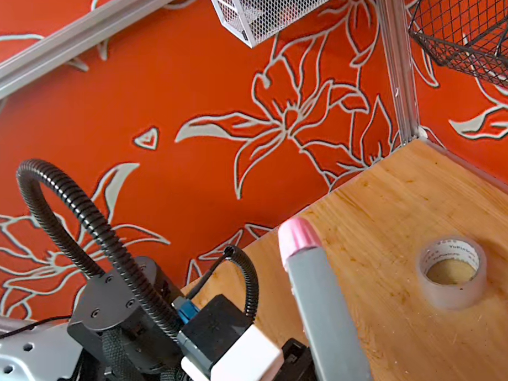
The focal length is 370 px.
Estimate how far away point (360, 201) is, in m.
0.733
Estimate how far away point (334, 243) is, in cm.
68.4
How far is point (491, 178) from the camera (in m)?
0.662
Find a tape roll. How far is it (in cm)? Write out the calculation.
Pixel: (455, 295)
Edge pixels: (451, 237), (451, 309)
Size in the image = 309 - 237 = 72 px
True size ≈ 10.1 cm
Distance from the camera = focal length * true size / size in the image = 370 * 10.1 / 72 = 51.9 cm
